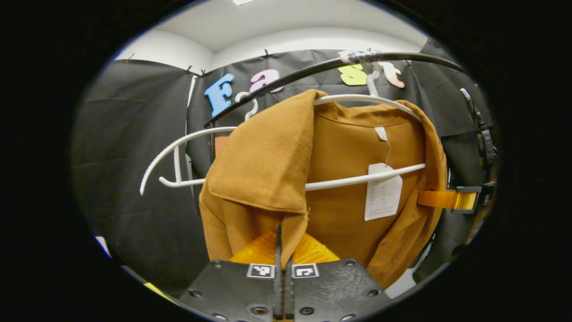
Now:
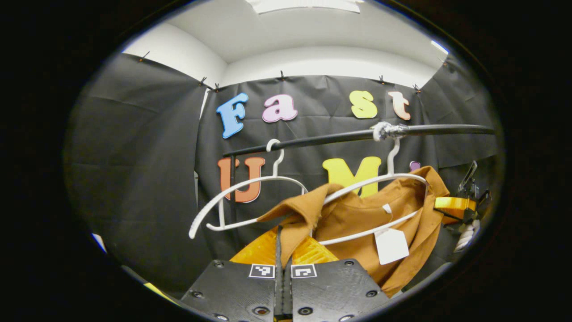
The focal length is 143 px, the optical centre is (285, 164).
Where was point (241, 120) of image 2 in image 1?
[228, 98]
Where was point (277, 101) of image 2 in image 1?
[263, 76]
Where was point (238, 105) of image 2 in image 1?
[225, 85]
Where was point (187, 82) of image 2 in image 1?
[174, 72]
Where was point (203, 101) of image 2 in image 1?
[190, 87]
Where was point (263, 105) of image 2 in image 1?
[250, 81]
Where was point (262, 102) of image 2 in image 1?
[248, 79]
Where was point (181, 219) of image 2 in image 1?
[176, 206]
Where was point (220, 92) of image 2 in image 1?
[206, 77]
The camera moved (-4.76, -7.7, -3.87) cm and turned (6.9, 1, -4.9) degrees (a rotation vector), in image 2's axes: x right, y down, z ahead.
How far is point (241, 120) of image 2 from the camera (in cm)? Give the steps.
Match in image 1: (228, 98)
Lens distortion: too large to triangulate
Estimated depth ≈ 79.9 cm
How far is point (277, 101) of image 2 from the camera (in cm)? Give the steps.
Match in image 1: (263, 76)
Lens distortion: too large to triangulate
Estimated depth ≈ 79.2 cm
